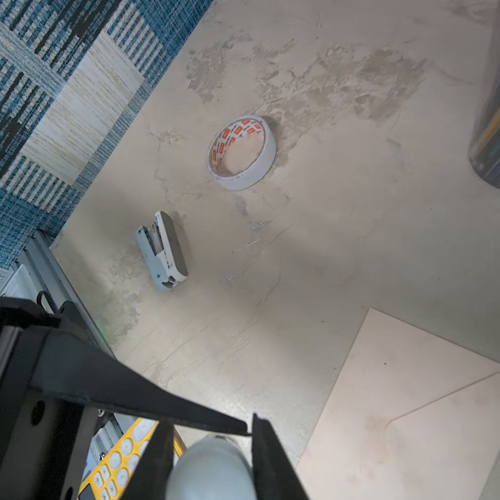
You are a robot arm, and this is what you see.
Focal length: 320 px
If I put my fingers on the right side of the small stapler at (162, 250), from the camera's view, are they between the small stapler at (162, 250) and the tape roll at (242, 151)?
Yes

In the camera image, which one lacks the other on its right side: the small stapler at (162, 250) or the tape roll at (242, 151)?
The tape roll

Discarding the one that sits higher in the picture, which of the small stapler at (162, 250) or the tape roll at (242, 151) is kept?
The small stapler

